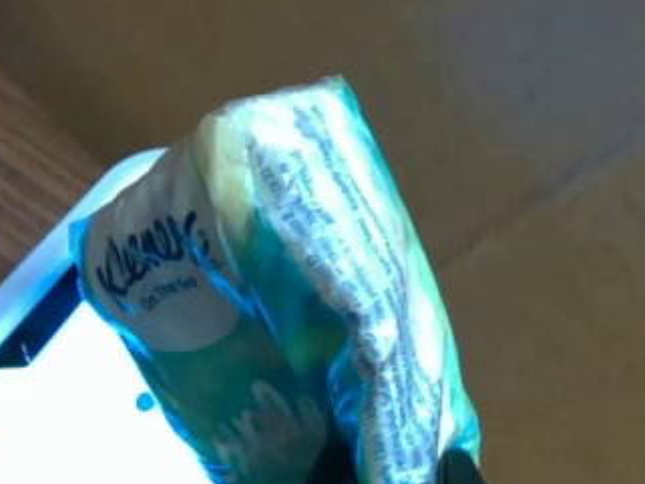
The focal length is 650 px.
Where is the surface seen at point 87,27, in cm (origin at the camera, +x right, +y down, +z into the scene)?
(-8.3, -7.7, 24.7)

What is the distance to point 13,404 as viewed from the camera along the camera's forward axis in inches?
4.93

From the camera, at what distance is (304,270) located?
0.077 m

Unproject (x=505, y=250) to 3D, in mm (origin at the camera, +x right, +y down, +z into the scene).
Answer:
(63, 3, 218)

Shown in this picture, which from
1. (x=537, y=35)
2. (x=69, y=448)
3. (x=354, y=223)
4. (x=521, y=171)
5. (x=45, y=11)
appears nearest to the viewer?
(x=354, y=223)

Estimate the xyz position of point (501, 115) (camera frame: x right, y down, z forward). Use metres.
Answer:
(0.056, -0.039, 0.197)

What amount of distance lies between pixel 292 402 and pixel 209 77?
16.9 centimetres

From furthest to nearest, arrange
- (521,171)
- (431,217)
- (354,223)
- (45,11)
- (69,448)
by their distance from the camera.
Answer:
1. (45,11)
2. (431,217)
3. (521,171)
4. (69,448)
5. (354,223)

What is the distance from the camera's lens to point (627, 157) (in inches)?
7.32

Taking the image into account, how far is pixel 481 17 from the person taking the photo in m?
0.186

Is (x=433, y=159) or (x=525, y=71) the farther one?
(x=433, y=159)

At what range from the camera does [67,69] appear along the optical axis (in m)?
0.258

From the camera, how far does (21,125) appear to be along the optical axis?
24.5cm

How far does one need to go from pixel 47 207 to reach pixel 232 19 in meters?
0.088

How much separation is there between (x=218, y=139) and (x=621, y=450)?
22.3cm

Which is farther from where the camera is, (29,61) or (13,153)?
(29,61)

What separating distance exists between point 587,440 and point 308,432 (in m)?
0.190

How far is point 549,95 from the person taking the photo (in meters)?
0.188

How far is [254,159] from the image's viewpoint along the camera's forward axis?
0.077m

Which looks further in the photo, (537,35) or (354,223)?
(537,35)

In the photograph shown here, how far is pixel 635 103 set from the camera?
178 millimetres

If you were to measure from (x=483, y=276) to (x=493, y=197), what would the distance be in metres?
0.031

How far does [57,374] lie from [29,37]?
172 millimetres
